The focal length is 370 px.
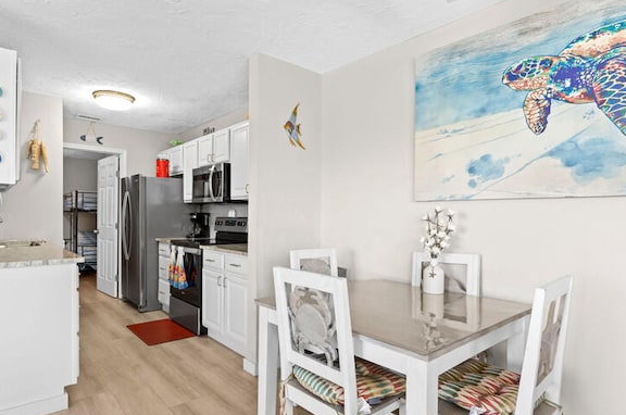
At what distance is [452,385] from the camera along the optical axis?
151cm

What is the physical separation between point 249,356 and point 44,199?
283 centimetres

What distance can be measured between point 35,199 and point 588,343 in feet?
15.5

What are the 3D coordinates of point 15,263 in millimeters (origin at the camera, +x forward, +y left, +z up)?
(2061, 1689, -318)

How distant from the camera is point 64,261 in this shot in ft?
7.24

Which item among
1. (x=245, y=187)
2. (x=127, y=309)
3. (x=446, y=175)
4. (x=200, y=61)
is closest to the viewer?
(x=446, y=175)

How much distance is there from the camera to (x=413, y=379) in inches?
50.3

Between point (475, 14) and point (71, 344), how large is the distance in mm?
3184

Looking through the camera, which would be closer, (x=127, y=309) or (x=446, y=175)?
(x=446, y=175)

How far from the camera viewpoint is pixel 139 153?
515 cm

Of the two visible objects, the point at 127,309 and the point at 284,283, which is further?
the point at 127,309

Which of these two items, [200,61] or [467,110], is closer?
[467,110]

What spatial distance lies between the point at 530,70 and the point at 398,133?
34.5 inches

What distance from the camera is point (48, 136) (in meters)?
3.85

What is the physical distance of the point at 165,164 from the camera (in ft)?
16.2

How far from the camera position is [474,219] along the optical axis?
2242mm

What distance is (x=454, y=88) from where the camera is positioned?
2333mm

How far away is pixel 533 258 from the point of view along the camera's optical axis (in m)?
2.01

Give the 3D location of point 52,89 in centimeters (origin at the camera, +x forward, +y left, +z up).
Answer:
(360, 255, 115)

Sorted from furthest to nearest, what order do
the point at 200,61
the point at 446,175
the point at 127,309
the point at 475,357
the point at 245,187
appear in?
the point at 127,309 → the point at 245,187 → the point at 200,61 → the point at 446,175 → the point at 475,357

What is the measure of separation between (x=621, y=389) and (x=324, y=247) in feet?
6.67

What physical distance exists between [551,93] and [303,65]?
182 centimetres

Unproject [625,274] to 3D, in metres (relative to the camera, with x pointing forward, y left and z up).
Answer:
(1.73, -1.43, -0.31)
